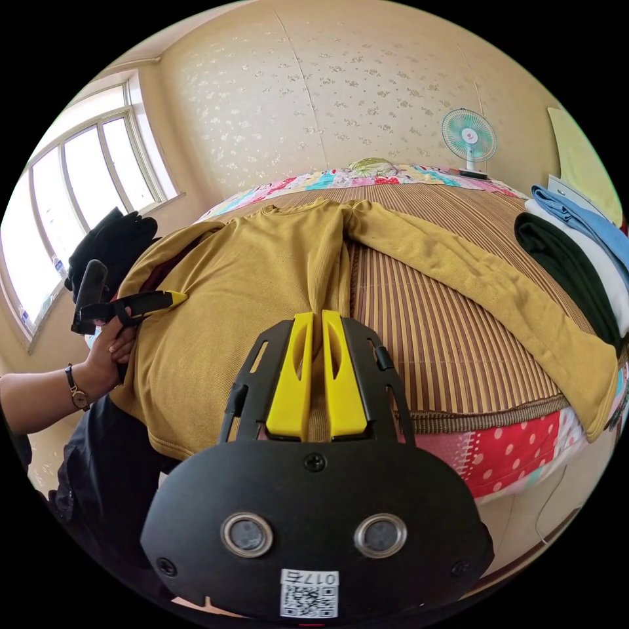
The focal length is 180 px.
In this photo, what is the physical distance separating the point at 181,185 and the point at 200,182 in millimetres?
224

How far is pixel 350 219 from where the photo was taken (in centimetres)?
26.3

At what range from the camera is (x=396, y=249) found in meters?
0.220

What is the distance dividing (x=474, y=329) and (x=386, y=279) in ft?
0.359

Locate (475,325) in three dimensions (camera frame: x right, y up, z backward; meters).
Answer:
(0.148, -0.004, -0.133)

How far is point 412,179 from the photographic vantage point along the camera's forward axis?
0.642 m

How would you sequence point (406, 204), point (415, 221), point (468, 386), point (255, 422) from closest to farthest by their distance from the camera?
point (255, 422), point (468, 386), point (415, 221), point (406, 204)

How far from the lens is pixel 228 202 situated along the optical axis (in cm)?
118.5

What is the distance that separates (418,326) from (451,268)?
0.096 metres

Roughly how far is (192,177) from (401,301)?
7.707 feet

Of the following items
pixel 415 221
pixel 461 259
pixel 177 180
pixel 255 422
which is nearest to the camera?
pixel 255 422

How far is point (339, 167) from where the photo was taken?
1.199 m

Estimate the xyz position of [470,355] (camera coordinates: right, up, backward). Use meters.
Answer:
(0.126, -0.027, -0.117)

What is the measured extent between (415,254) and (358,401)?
0.683ft

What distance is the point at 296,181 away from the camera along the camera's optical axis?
112.2 cm

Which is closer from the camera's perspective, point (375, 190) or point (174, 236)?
point (174, 236)

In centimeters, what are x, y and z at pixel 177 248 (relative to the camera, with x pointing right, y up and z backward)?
(-31.4, 16.6, -33.1)

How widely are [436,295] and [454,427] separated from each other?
0.129m

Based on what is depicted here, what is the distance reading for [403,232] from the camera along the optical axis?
23.9 centimetres

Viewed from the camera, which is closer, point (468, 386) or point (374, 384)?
point (374, 384)

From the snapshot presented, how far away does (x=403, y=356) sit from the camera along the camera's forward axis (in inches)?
5.33

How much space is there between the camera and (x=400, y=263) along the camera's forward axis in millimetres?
215

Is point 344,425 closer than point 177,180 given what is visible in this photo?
Yes
